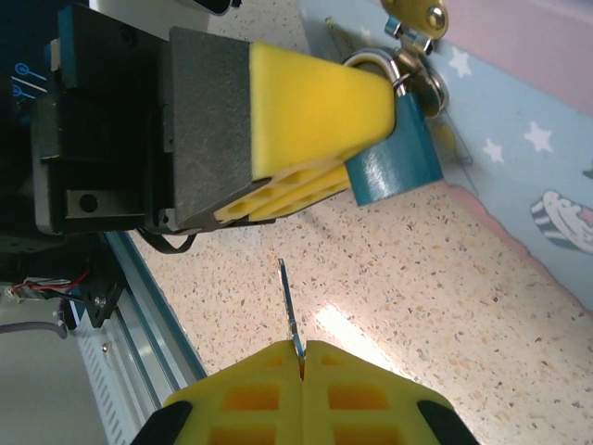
From the camera's viewpoint, the closer of the spot at column 83, row 195 and the pale blue tin at column 519, row 121 is the pale blue tin at column 519, row 121.
The teal padlock at column 394, row 162 and the aluminium rail at column 140, row 307 differ in depth, and the closer of them is the teal padlock.
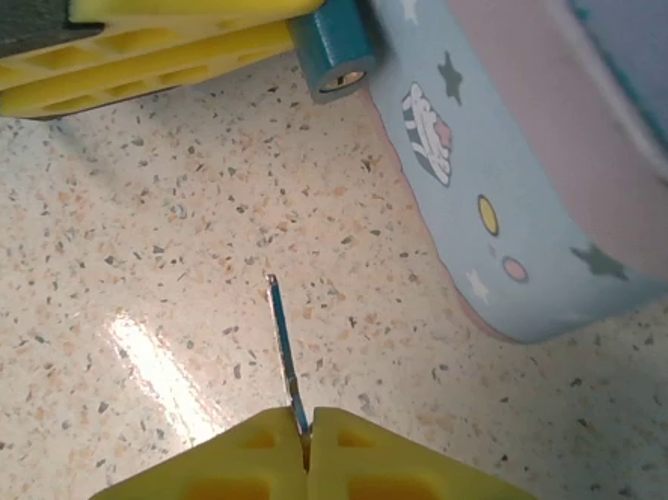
From the camera's viewpoint, the closer of the small teal padlock at column 335, row 44 and the spot at column 45, row 369 is the small teal padlock at column 335, row 44.
The spot at column 625, row 467 and the spot at column 343, row 74 differ in depth, and the closer of them is the spot at column 343, row 74.
